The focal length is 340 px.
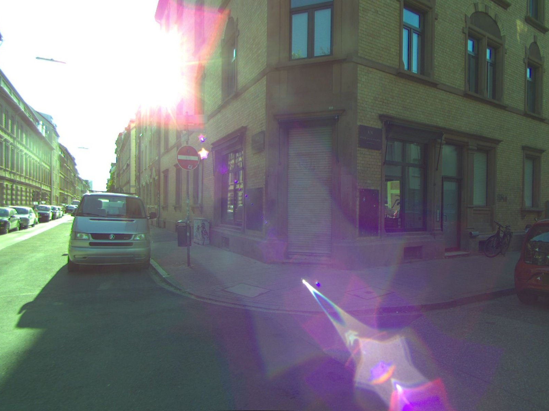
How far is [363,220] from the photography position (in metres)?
8.28

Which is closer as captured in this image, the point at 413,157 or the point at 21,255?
the point at 21,255

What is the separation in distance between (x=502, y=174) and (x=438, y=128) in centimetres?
428

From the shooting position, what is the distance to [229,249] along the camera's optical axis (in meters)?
9.83

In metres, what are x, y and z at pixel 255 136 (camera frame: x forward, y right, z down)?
(8.94, -0.53, -1.75)

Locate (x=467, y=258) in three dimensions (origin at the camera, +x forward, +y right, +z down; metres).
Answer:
(9.40, 5.20, 1.37)

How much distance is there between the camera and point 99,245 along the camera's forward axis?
7215 mm

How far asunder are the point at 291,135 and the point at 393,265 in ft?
12.8

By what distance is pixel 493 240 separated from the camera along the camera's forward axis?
1121 cm

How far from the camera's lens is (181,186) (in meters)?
16.8

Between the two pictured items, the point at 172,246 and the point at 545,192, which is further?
the point at 545,192

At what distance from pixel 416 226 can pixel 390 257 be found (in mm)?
1452

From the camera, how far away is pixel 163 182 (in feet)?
72.0

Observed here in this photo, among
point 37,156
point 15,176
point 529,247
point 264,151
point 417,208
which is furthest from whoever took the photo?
point 37,156

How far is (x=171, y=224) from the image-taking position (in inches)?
739

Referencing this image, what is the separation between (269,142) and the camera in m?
8.45

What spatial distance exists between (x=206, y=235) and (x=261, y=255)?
4728mm

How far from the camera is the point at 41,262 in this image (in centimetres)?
783

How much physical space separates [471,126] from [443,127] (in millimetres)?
1548

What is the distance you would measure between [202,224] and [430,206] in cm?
767

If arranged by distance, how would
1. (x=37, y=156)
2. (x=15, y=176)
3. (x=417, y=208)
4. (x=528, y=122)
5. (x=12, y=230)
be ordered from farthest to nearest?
(x=37, y=156)
(x=15, y=176)
(x=12, y=230)
(x=528, y=122)
(x=417, y=208)

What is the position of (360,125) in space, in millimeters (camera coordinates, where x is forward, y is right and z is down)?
(8163, 2027, -1835)

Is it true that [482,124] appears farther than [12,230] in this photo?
No
